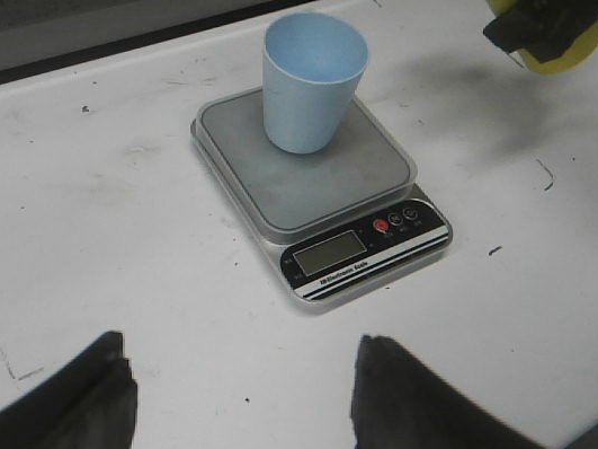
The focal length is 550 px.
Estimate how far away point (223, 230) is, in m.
0.441
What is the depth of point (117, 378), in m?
0.107
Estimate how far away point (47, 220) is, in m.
0.433
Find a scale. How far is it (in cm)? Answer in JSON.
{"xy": [342, 222], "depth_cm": 42.7}
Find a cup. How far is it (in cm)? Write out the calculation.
Pixel: (314, 51)
Edges: (262, 82), (357, 82)
Size in pixels = 357 - 262 = 95 px
Real size: about 6.7 cm
Distance from the camera = focal length * real size / size in pixels = 550 * 6.7 / 95 = 38.8 cm
